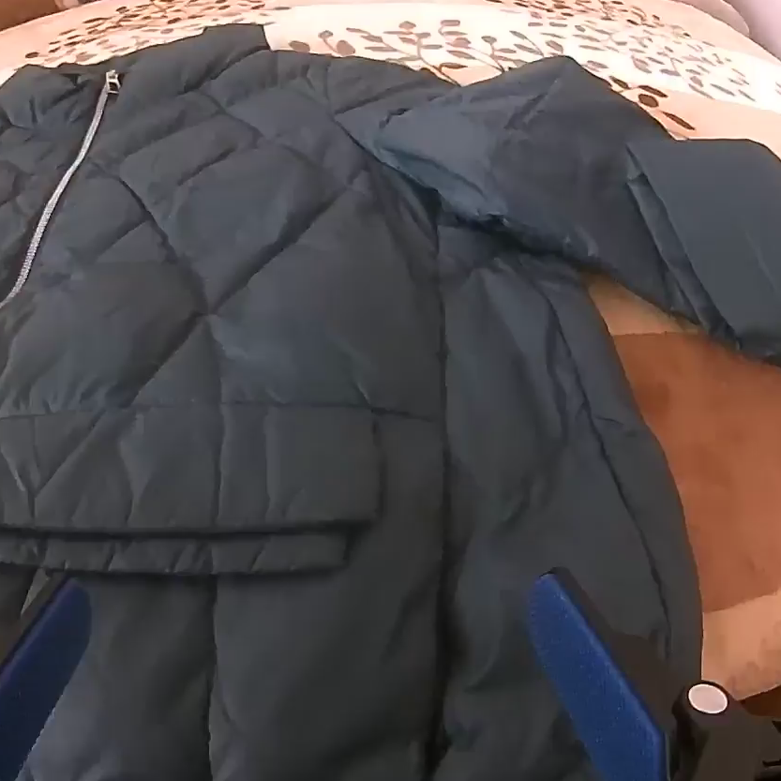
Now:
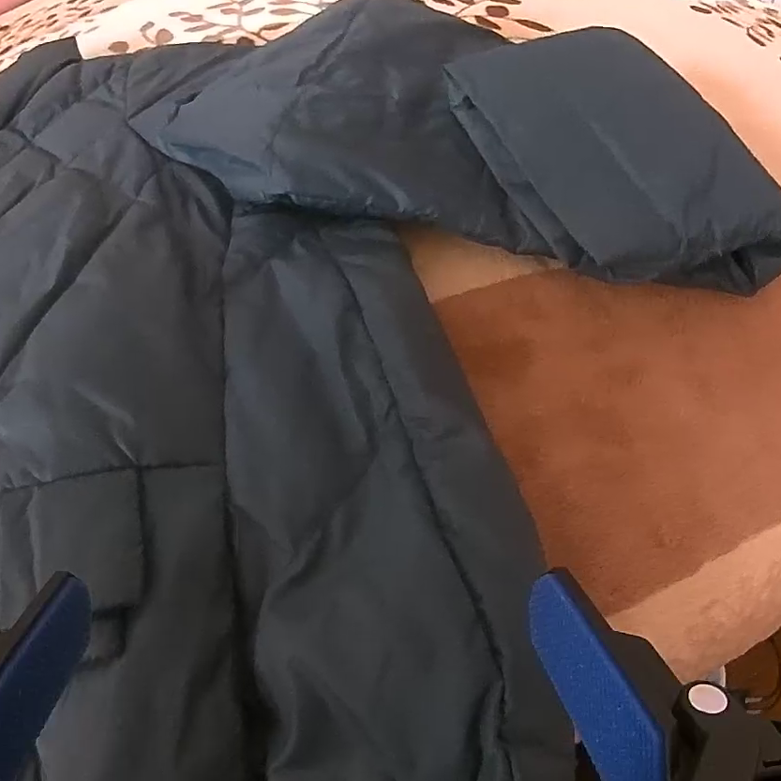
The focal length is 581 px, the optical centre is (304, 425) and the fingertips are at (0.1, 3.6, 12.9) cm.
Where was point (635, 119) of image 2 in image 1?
[773, 226]
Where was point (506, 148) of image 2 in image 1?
[672, 226]
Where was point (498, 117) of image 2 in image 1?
[668, 199]
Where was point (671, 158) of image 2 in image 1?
out of view
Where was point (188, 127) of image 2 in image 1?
[407, 138]
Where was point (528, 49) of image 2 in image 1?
[692, 146]
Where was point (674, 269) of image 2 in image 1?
out of view
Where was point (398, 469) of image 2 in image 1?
[592, 454]
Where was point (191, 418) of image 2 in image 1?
[422, 381]
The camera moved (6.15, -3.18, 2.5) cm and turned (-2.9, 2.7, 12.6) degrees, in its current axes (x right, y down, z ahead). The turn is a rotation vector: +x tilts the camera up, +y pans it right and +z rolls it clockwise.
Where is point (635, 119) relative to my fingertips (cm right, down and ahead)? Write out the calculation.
In image 1: (773, 226)
Lens distortion: too large to triangulate
Depth ≈ 19.0 cm
Right of the camera ≈ 13.9 cm
Down from the camera ≈ -12.9 cm
Offset = (right, down, depth) - fingertips = (13.9, -12.9, 19.0) - (0.1, 3.6, 12.9) = (13.8, -16.5, 6.1) cm
Would closing now pinch that exact spot? no
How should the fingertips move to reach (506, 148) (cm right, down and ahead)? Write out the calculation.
In image 1: (672, 226)
Lens distortion: too large to triangulate
Depth ≈ 21.0 cm
Right of the camera ≈ 8.3 cm
Down from the camera ≈ -11.4 cm
Offset = (right, down, depth) - fingertips = (8.3, -11.4, 21.0) - (0.1, 3.6, 12.9) = (8.2, -15.0, 8.1) cm
Would closing now pinch that exact spot? no
